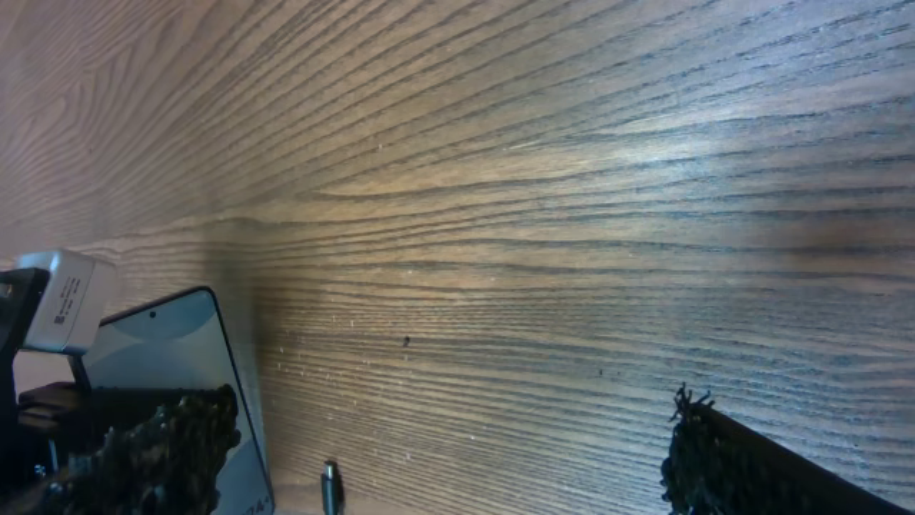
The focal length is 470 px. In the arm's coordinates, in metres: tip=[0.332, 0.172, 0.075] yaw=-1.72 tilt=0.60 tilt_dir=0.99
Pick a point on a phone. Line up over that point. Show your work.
Phone: pixel (160, 348)
Where the gripper would land: (579, 316)
Error right in the picture ≈ -0.195 m
Error up in the picture ≈ -0.038 m
Picture right, in the arm's axes = (cos(yaw), sin(yaw)) = (cos(-1.72), sin(-1.72)) = (-0.149, -0.989)
Picture up, in the arm's axes = (-sin(yaw), cos(yaw)) = (0.989, -0.149)
Move = error right · picture right + error up · picture up = -0.195 · (-0.149, -0.989) + (-0.038) · (0.989, -0.149) = (-0.009, 0.199) m
Target = tip + move = (0.332, 0.172) + (-0.009, 0.199) = (0.323, 0.371) m
Length of the move = √((-0.009)² + 0.199²) = 0.199 m
Lined up before moving (within 0.02 m)? 0.199 ≥ 0.02, so no
